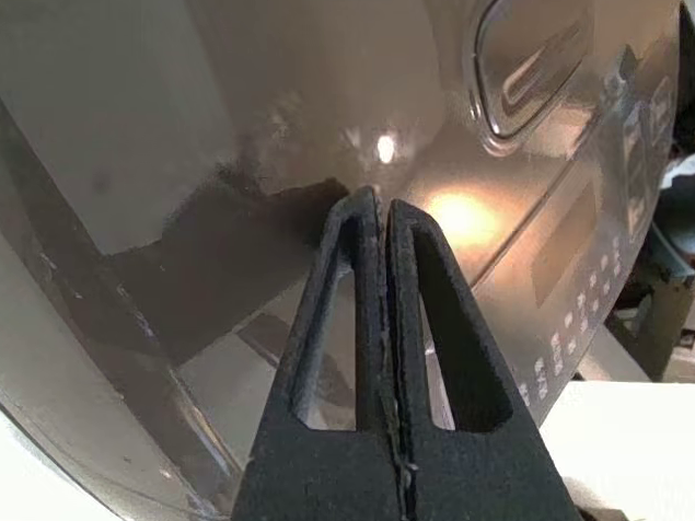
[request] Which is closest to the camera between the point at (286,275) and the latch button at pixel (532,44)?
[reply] The point at (286,275) is in front.
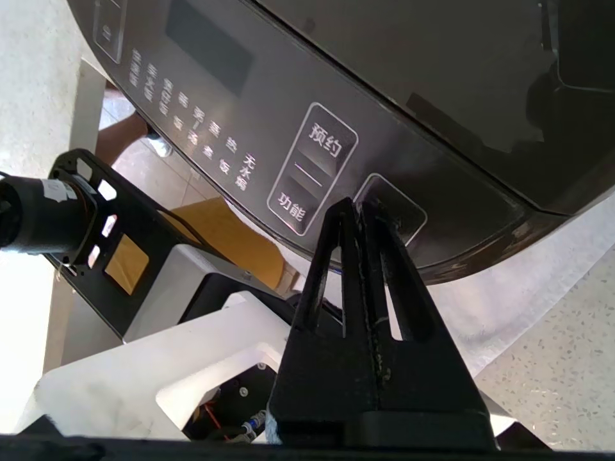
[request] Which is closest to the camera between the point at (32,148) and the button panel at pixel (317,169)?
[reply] The button panel at pixel (317,169) is in front.
